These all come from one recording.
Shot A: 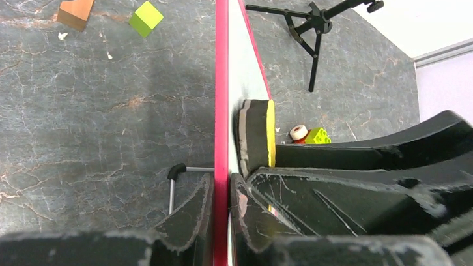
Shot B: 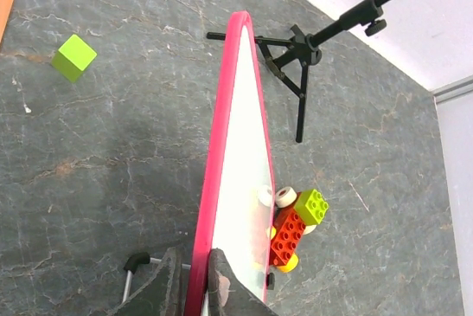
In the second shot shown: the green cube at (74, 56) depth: 317mm.
